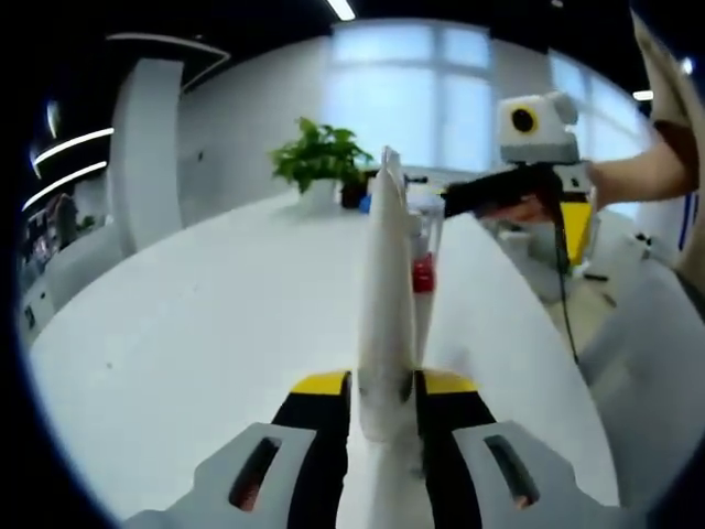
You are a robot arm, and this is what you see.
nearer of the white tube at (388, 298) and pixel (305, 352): the white tube at (388, 298)
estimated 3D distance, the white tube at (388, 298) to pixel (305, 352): 187 mm
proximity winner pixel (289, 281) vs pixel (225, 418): pixel (225, 418)
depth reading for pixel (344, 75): 1647 mm
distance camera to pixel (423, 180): 1370 mm
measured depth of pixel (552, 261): 1222 mm
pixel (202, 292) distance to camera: 325 mm
